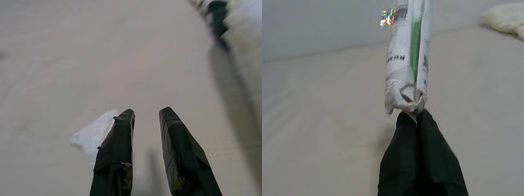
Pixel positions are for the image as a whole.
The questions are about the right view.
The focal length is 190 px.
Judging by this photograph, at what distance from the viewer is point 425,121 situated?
0.085m

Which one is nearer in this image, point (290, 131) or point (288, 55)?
point (290, 131)

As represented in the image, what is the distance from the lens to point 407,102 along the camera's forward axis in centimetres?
9.6

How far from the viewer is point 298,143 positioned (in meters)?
0.363

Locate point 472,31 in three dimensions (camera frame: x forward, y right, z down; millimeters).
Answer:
(818, 354, -299)

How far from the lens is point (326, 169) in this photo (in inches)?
11.63

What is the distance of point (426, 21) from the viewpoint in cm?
14.3

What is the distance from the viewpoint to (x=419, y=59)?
0.121 metres

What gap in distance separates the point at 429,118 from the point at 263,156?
377mm

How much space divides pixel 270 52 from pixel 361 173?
0.832m

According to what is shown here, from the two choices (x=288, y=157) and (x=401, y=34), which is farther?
(x=288, y=157)

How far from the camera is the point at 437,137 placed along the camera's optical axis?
0.075m

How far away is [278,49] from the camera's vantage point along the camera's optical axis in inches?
33.78

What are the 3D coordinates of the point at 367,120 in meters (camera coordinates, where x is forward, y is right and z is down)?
(0.377, -0.050, 0.044)

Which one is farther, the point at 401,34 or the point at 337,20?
the point at 337,20

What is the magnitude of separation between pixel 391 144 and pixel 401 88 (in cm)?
3.5

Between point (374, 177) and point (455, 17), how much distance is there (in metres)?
0.795
